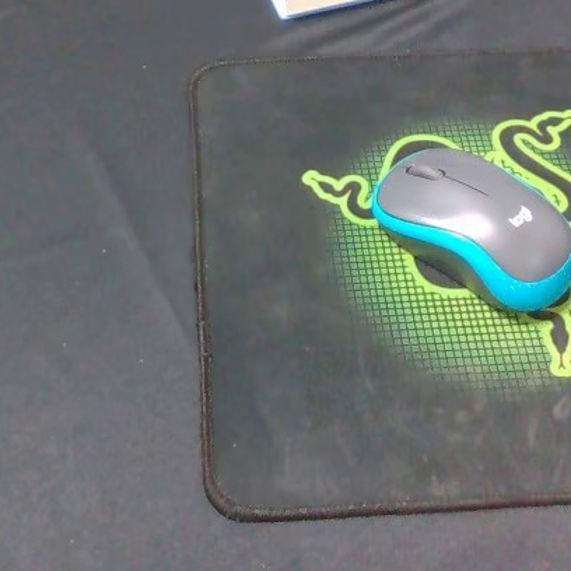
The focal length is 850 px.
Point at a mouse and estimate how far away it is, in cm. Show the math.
Pixel: (461, 213)
Edges: (448, 276), (513, 174)
Size in the image = √((513 − 448)² + (276 − 174)²) = 121 px
Physical size ≈ 5.3 cm
Distance = focal length × physical size / size in the image = 850 × 5.3 / 121 = 37.2 cm
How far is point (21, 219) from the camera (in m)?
0.410
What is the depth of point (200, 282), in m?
0.391
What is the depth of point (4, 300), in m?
0.386
